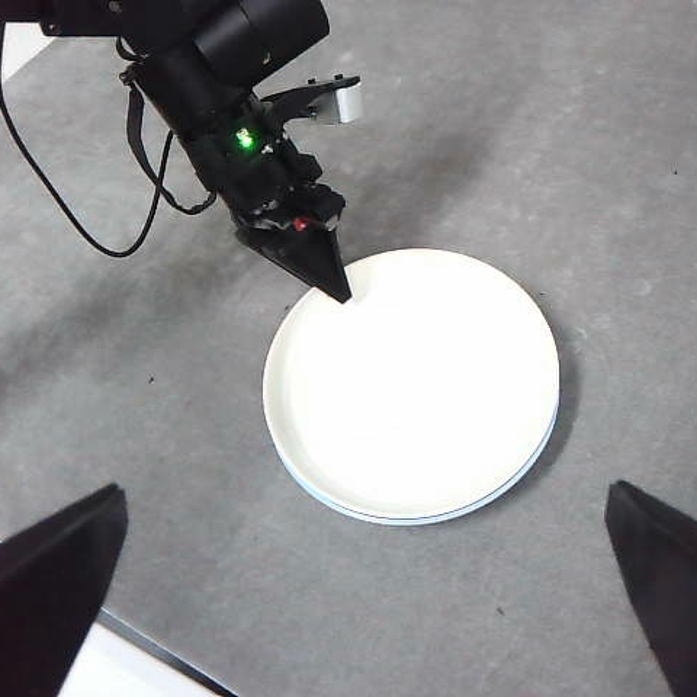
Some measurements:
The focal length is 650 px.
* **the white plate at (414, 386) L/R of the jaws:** Right
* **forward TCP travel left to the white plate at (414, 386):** 0.323 m
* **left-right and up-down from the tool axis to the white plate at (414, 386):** 0.035 m right and 0.125 m down
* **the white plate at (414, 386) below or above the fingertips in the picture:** Above
